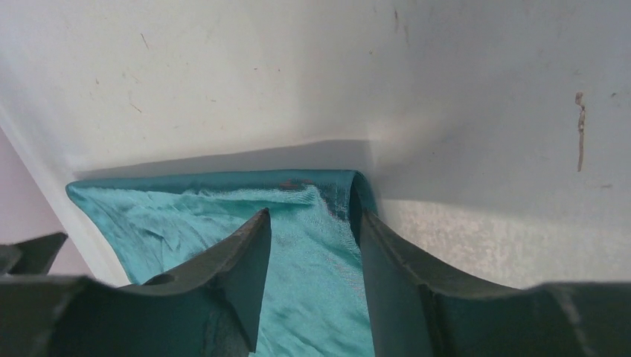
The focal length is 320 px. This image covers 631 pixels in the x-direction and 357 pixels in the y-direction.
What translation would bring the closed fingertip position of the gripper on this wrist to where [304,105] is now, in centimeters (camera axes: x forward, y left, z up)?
(0.8, 0.5, 5.3)

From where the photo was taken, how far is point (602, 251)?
11.0 cm

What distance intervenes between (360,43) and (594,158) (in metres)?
0.089

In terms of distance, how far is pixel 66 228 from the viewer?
0.675 meters

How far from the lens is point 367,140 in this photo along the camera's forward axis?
146mm

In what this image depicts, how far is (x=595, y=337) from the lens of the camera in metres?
0.030

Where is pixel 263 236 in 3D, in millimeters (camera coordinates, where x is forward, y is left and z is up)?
(126, 22, -23)

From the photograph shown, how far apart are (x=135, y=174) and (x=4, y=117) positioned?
431 mm

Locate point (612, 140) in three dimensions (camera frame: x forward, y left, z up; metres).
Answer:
(0.095, -0.089, 0.011)

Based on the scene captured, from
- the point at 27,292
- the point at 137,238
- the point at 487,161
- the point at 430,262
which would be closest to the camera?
the point at 27,292

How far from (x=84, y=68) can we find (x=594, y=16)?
1.142ft

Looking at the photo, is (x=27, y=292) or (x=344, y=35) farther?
(x=344, y=35)

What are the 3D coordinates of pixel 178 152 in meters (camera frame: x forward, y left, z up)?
(0.250, 0.109, 0.021)

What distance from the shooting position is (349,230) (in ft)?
0.521

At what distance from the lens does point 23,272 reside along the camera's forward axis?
1.359ft

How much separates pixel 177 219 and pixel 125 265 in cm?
27.3

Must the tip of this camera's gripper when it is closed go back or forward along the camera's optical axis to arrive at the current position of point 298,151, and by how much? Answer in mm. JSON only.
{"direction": "forward", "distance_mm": 25}

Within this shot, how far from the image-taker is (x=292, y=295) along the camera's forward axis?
243 millimetres

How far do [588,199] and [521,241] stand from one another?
2.8 centimetres

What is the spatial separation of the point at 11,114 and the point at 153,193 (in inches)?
17.03

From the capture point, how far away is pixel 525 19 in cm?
9.5

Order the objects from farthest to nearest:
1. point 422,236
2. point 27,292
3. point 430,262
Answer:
point 422,236
point 430,262
point 27,292

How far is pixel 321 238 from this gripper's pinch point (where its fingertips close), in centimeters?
3.8

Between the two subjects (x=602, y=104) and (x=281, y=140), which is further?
(x=281, y=140)

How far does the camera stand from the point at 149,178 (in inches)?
11.87

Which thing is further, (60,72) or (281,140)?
(60,72)

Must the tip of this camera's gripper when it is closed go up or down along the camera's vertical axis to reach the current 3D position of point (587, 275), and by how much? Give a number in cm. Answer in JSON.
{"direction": "down", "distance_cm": 1.9}
